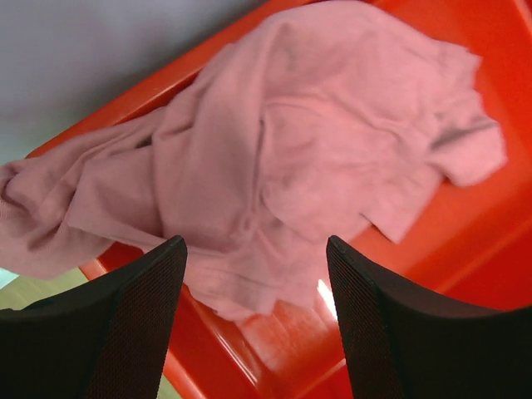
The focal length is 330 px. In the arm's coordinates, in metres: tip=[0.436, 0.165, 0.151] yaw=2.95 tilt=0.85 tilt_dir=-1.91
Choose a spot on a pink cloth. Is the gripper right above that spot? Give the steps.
Pink cloth: pixel (327, 124)
Spot straight below the gripper: (246, 233)
Offset right in the picture ≈ 0.061 m
Offset up in the picture ≈ 0.070 m
Picture right, in the arm's axes = (cos(yaw), sin(yaw)) = (cos(2.95), sin(2.95)) = (-0.982, 0.190)
Picture up, in the arm's axes = (-sin(yaw), cos(yaw)) = (-0.190, -0.982)
Move = offset right × picture right + offset up × picture up = 0.061 × (-0.982, 0.190) + 0.070 × (-0.190, -0.982) = (-0.073, -0.057) m
New position = tip + move = (0.436, 0.165) + (-0.073, -0.057) = (0.363, 0.108) m
Length of the move = √((-0.073)² + (-0.057)²) = 0.093 m
Lined up (within 0.02 m)? 0.093 ≥ 0.02, so no
